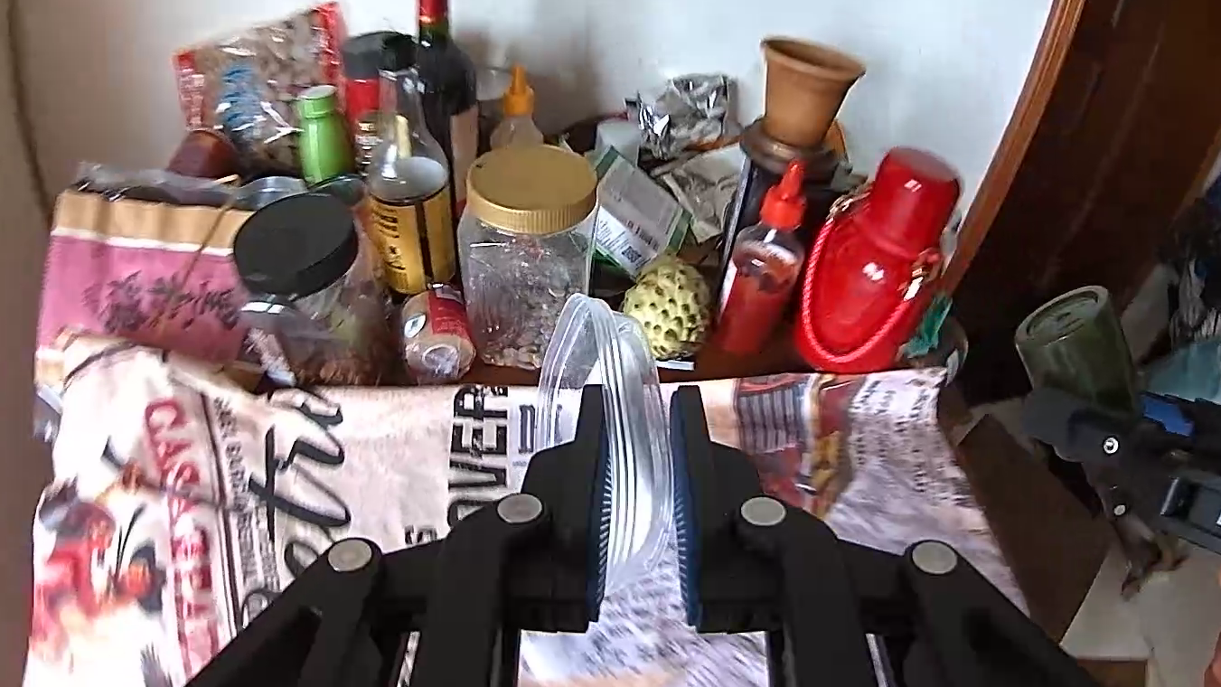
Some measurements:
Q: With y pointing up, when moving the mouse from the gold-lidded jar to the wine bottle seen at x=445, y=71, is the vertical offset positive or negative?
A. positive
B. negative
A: A. positive
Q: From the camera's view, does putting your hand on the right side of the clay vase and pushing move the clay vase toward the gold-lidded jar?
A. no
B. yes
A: B. yes
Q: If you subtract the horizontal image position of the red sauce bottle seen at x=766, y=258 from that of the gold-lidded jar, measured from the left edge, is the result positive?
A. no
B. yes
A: A. no
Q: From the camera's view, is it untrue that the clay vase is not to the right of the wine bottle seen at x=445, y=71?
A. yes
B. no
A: A. yes
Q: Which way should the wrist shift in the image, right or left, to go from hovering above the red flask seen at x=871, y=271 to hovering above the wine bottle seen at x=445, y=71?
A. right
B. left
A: B. left
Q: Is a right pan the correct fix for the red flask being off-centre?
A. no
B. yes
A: B. yes
